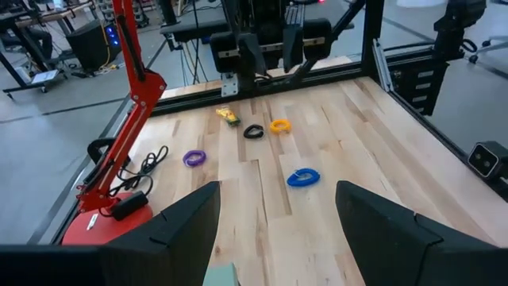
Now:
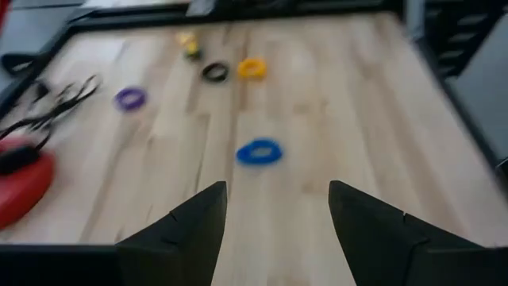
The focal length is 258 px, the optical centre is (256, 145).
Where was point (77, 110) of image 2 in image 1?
[154, 172]
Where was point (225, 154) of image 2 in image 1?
[278, 184]
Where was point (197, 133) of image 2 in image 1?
[252, 173]
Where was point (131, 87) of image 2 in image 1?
[192, 151]
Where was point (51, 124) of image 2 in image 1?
[138, 183]
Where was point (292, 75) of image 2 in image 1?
[310, 126]
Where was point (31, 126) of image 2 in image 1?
[126, 187]
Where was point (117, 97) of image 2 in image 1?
[184, 158]
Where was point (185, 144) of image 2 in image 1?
[246, 181]
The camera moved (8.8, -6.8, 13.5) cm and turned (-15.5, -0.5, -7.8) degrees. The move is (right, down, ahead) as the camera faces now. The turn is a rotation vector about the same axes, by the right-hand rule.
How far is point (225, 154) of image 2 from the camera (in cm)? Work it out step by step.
In image 1: (278, 184)
Lens distortion: small
With the camera's turn undone = (278, 184) rotated by (15.5, 0.5, 7.8) degrees = (279, 117)
Disparity in x = 279 − 225 = 54 px
Pixels from centre = 279 − 256 = 23 px
Depth = (focal length × move right − pixels from centre × move ahead) / disparity = (258 × 8.8 − 23 × 13.5) / 54 = (2270.4 − 310.5) / 54 = 1959.9 / 54 = 36.3 cm
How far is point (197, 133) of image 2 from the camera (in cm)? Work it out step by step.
In image 1: (252, 173)
Lens distortion: small
With the camera's turn undone = (252, 173) rotated by (15.5, 0.5, 7.8) degrees = (255, 102)
Disparity in x = 255 − 197 = 58 px
Pixels from centre = 255 − 256 = -1 px
Depth = (focal length × move right − pixels from centre × move ahead) / disparity = (258 × 8.8 − (-1) × 13.5) / 58 = (2270.4 − (-13.5)) / 58 = 2283.9 / 58 = 39.4 cm
